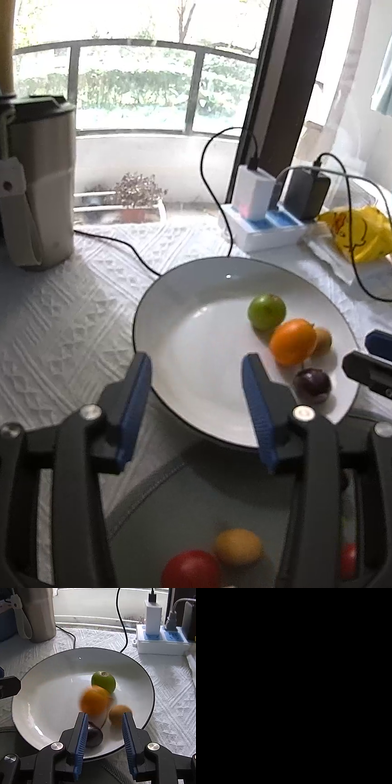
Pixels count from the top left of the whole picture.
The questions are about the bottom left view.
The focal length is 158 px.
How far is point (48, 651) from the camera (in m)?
0.30
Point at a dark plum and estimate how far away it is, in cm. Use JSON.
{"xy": [94, 734], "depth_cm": 14.4}
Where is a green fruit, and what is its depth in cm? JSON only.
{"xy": [103, 681], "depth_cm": 19.2}
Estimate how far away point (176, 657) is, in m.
0.27
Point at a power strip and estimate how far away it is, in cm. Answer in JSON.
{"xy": [163, 638], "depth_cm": 26.8}
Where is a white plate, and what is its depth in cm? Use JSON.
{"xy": [55, 687], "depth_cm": 22.3}
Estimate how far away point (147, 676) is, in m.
0.20
